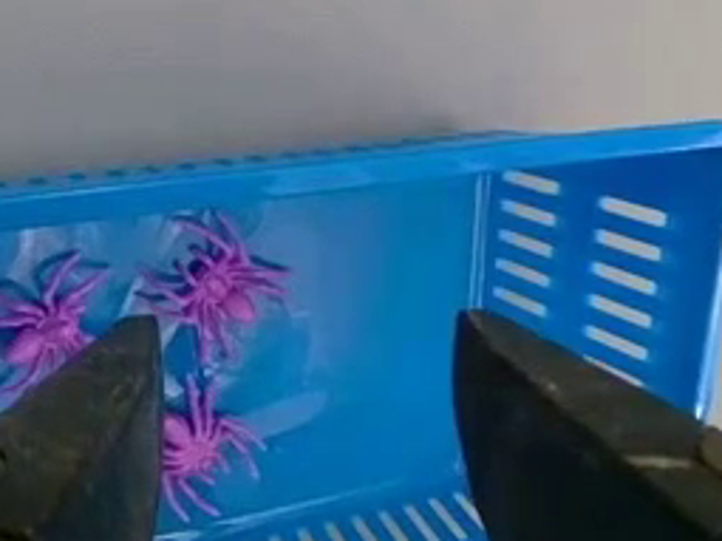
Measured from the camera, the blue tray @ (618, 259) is 19 cm away.
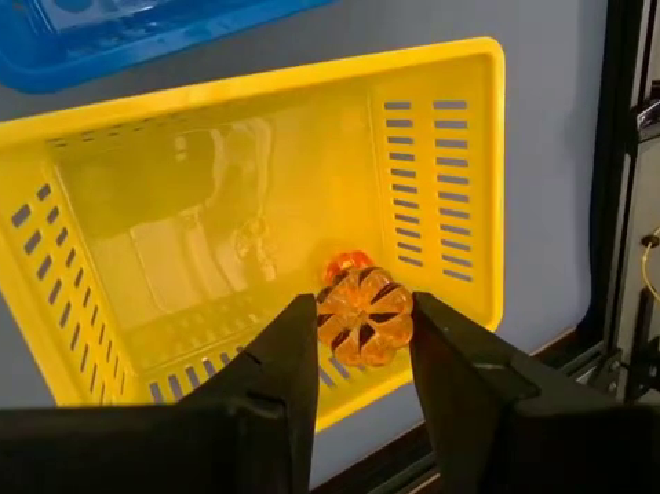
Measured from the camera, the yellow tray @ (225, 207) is 17 cm away.
